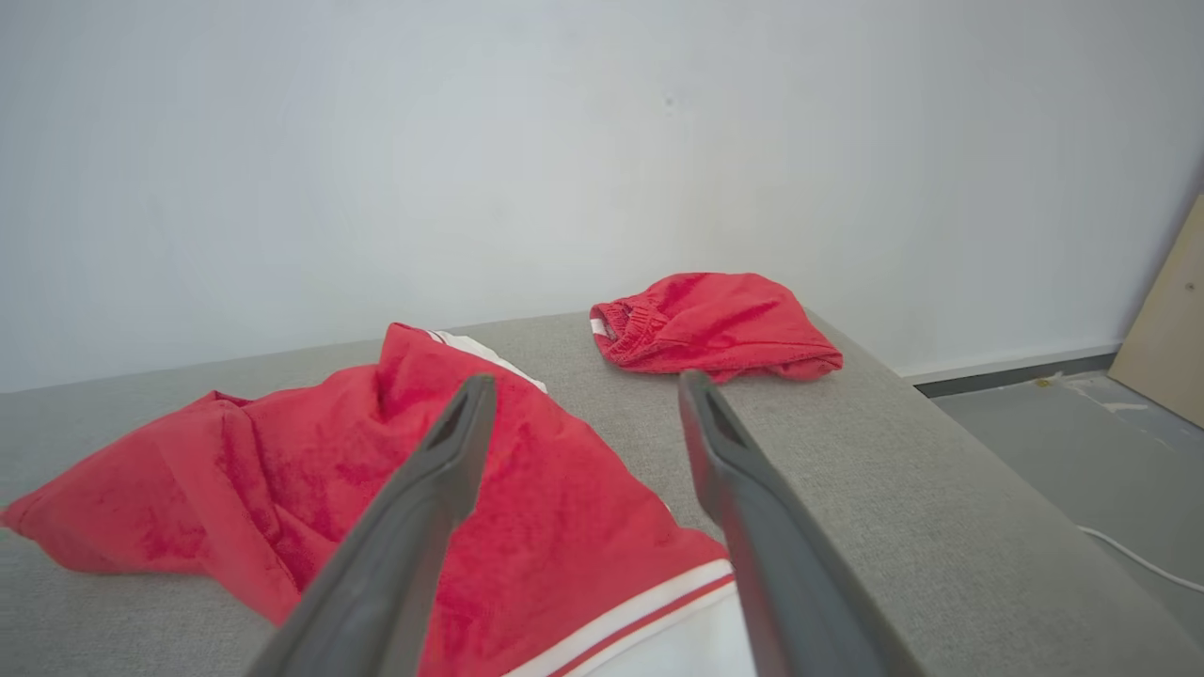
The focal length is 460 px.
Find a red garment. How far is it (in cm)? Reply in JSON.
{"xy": [720, 322], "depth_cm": 37.5}
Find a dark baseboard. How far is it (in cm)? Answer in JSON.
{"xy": [984, 382], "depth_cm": 85.8}
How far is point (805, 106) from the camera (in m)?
0.594
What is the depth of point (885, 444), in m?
0.312
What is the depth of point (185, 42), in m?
0.481
